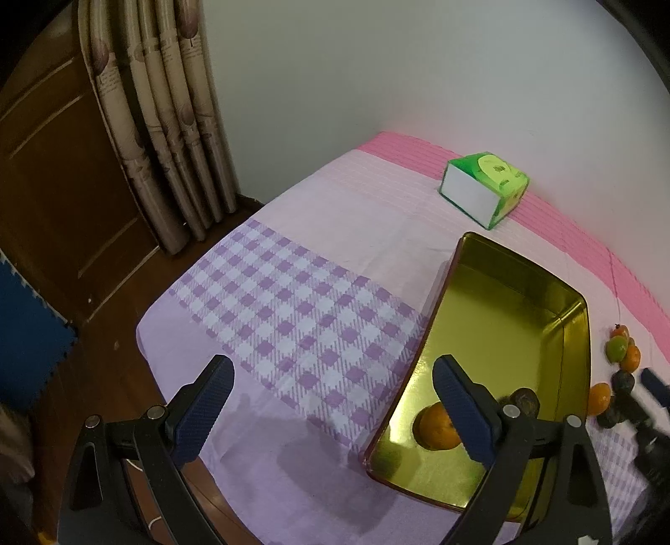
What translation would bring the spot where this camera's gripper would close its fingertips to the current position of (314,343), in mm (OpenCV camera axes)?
(-16, 15, 84)

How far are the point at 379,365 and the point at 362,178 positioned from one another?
27.8cm

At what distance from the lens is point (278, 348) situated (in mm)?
213

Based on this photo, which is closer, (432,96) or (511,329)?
(511,329)

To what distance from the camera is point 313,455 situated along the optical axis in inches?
6.34

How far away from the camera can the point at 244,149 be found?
0.824 meters

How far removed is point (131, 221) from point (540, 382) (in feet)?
4.203

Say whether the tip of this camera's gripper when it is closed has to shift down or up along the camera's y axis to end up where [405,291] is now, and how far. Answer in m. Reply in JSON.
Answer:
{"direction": "up", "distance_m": 0.028}

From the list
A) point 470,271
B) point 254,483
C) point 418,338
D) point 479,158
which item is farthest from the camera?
point 479,158

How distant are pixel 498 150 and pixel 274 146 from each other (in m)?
0.645

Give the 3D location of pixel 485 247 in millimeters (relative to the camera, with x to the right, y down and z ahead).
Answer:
(155, -38, 228)

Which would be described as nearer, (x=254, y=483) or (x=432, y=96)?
(x=254, y=483)

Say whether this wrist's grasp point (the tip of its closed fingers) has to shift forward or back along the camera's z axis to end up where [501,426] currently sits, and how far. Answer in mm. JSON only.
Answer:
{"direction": "back", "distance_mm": 71}

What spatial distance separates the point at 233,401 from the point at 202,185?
94.3cm

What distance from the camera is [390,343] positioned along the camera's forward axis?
8.40 inches

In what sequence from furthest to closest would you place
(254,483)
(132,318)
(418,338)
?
(132,318) → (418,338) → (254,483)

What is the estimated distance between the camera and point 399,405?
182 millimetres

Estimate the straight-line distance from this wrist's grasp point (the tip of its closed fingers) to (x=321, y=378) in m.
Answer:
0.077

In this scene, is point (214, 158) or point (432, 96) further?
point (214, 158)

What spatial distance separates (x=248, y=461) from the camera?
15.6 centimetres

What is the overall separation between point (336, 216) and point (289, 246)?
74mm

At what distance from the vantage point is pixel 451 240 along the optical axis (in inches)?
11.38

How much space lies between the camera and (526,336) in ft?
0.693

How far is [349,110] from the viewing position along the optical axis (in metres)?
0.506

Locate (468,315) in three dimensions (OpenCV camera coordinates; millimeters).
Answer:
(132, 30, 227)

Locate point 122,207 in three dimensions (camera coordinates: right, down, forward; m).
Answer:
(-0.844, -0.310, 0.736)

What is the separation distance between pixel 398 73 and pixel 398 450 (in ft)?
1.953
